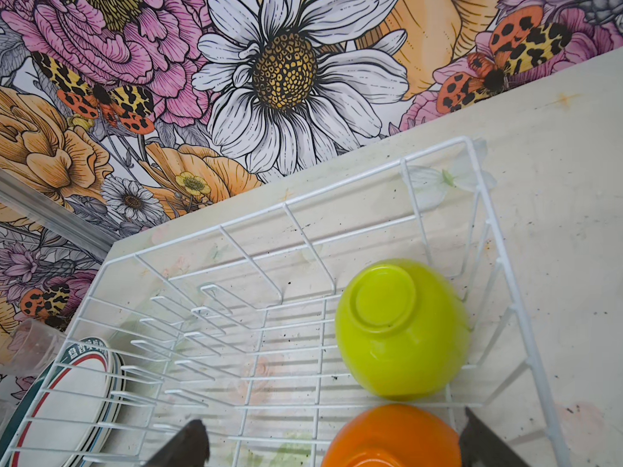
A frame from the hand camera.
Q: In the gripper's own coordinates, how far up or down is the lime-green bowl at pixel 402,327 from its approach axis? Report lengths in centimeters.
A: 3.3 centimeters down
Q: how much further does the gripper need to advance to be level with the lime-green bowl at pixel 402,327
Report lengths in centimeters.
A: 9.7 centimeters
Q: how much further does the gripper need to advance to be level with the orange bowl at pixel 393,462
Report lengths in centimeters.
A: 3.6 centimeters
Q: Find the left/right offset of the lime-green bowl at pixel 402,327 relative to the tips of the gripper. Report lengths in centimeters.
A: 4.9 centimeters right
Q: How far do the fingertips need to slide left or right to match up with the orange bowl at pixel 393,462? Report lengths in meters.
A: 0.035 meters right
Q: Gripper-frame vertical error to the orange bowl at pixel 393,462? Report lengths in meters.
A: 0.072 meters down
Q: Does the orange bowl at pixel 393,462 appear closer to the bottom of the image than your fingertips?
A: yes
